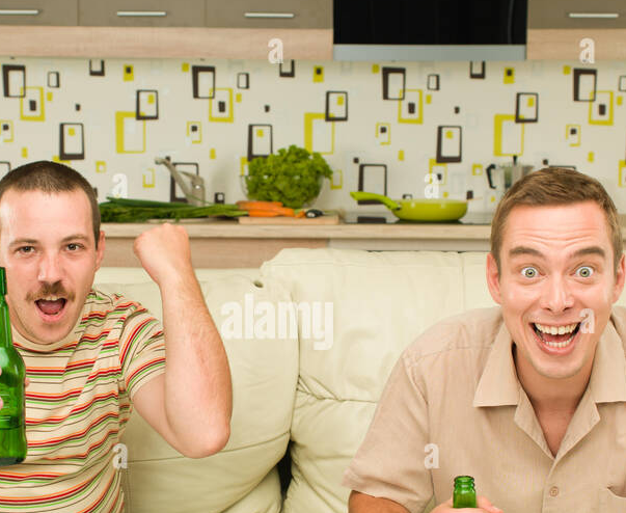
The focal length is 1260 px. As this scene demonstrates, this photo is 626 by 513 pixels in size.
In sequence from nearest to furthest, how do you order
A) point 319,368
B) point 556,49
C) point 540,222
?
point 540,222 → point 319,368 → point 556,49

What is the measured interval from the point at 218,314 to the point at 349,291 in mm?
244

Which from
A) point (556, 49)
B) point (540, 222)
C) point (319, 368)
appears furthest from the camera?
point (556, 49)

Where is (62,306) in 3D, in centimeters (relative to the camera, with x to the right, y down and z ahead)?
(-37, 7, 184)

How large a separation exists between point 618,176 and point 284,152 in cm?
128

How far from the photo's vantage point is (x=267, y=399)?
7.38ft

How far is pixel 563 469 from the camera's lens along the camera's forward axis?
179 centimetres

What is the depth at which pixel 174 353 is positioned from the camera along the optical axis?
1.84 metres

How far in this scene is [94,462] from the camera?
1873 millimetres

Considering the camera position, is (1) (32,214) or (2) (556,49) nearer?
(1) (32,214)

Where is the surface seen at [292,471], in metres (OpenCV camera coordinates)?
(-0.04, 0.41, 2.35)

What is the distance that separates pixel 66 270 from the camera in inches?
72.4

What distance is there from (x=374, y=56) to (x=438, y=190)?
605 mm

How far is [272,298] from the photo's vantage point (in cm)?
233

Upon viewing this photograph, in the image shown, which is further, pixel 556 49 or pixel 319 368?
pixel 556 49

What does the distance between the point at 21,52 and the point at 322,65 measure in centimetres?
110

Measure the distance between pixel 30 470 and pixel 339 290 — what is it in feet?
2.38

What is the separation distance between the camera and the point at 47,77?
4.74m

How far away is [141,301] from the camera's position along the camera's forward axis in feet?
7.43

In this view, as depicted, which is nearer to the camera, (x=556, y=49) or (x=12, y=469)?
(x=12, y=469)

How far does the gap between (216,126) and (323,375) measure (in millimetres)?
2593

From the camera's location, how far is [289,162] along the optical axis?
4.45 metres

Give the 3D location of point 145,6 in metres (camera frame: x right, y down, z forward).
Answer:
(-0.58, -0.85, 4.41)
